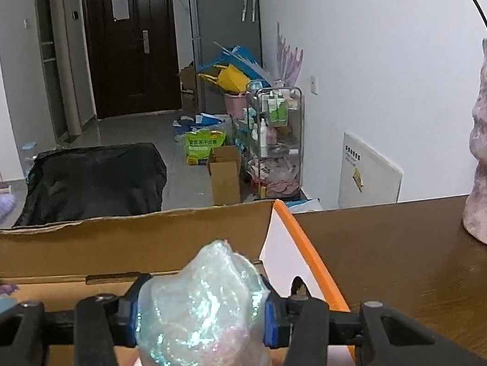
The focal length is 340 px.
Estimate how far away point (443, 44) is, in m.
0.602
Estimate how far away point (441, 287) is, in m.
0.269
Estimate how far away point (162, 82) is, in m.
4.397
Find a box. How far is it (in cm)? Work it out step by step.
Pixel: (225, 160)
Opposite edges: (209, 175), (239, 175)
Apparent size = 239 - 209 = 30 px
True size ≈ 17.1 cm
Distance from the camera = focal length × true size / apparent size = 340 × 17.1 / 30 = 193.8 cm
